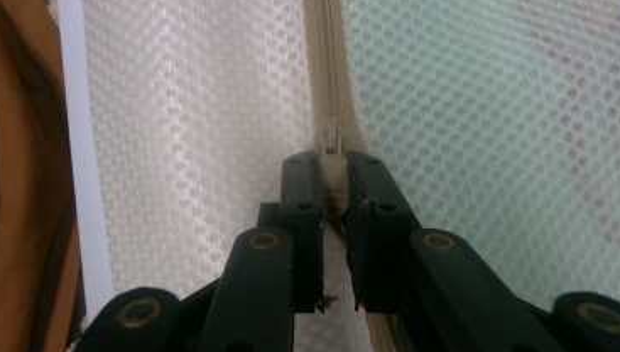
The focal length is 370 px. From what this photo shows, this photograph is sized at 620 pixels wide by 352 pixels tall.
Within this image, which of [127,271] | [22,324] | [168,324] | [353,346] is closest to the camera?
[168,324]

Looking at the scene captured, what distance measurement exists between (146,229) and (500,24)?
0.14 metres

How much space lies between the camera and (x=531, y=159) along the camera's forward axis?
0.424 feet

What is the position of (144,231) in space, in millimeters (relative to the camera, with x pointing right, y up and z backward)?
(-58, -19, -126)

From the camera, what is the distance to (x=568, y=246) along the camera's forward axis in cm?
12.8

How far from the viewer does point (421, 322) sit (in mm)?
67

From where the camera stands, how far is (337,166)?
0.10 m

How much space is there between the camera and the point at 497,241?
127 millimetres

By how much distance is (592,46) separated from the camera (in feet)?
0.43

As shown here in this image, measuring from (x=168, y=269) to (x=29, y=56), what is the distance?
0.15 metres

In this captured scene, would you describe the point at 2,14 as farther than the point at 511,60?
Yes

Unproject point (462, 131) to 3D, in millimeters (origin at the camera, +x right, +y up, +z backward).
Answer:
(52, 16, -129)

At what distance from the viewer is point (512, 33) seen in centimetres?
13.1

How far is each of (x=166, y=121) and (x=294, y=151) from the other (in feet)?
0.16

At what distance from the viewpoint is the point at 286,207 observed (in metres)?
0.08

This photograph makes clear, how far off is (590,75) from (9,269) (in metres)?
0.25

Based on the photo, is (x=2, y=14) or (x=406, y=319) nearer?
(x=406, y=319)
